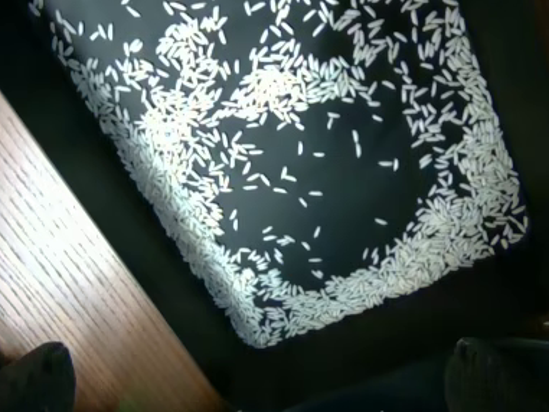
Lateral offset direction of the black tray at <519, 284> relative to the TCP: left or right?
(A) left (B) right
B
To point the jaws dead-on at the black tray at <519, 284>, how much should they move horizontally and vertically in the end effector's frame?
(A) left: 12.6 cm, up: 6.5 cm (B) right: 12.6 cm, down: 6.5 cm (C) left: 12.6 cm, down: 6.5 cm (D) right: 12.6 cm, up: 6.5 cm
B
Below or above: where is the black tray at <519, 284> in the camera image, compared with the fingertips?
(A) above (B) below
A
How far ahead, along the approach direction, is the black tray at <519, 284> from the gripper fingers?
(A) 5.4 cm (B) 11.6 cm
B
